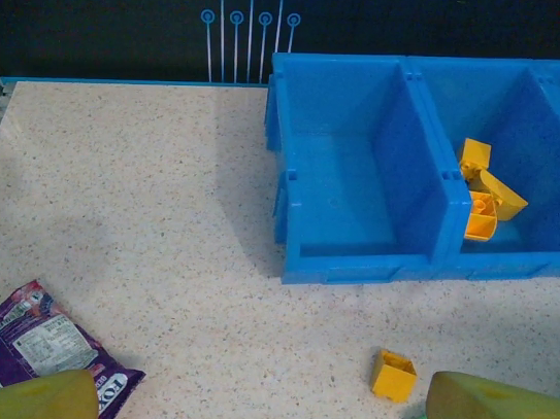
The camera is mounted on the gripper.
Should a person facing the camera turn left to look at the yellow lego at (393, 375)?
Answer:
yes
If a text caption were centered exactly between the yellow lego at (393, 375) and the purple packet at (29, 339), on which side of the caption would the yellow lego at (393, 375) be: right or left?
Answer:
right
